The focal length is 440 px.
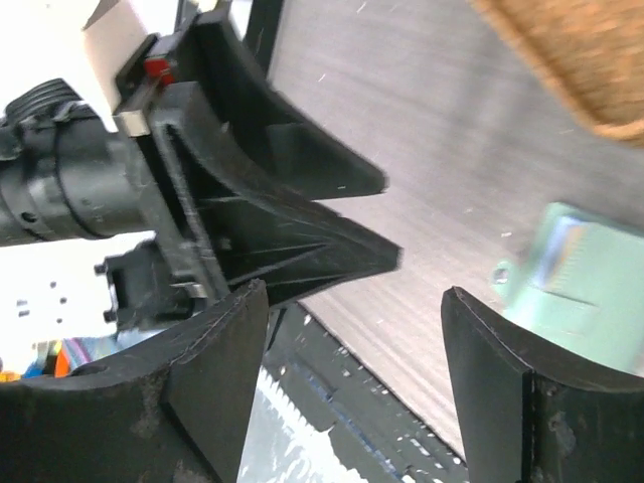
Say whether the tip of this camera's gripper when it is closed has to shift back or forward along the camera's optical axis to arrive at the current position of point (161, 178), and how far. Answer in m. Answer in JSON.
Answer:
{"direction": "forward", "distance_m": 0.019}

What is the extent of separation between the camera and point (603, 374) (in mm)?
68

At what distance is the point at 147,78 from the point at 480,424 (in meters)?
0.159

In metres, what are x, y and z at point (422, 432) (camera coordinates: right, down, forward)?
(0.085, 0.162, 0.362)

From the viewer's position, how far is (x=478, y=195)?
12.34 inches

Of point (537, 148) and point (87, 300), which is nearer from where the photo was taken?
point (537, 148)

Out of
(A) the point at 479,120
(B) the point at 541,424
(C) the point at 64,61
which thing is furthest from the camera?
(A) the point at 479,120

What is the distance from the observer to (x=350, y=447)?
1.376 feet

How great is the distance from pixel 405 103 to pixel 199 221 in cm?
24.0

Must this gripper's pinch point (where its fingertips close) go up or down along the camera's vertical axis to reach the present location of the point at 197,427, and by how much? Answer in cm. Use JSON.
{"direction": "down", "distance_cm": 2.0}

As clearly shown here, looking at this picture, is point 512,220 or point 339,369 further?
point 339,369

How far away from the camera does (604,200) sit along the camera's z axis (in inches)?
9.92

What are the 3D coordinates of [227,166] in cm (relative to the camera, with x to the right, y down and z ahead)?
(-3.3, -2.7, 15.8)

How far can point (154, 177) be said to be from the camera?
165 mm

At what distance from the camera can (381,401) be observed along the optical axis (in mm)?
392

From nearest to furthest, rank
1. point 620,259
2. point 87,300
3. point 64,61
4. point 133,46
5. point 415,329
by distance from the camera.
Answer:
point 64,61, point 133,46, point 620,259, point 415,329, point 87,300

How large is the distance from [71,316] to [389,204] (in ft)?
0.989

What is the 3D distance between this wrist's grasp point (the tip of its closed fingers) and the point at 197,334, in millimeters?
63

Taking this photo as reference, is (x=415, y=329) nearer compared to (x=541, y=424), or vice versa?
(x=541, y=424)

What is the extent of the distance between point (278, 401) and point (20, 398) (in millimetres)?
483

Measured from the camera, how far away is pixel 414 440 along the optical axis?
1.208ft

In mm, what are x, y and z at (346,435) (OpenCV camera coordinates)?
(25, 190, 423)

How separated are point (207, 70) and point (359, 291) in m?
0.253

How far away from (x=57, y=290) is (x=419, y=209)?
0.329m

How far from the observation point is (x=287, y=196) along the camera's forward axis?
0.585 feet

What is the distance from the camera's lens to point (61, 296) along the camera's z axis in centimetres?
41.1

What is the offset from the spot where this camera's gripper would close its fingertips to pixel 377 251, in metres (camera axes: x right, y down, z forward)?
(0.015, -0.013, 0.051)
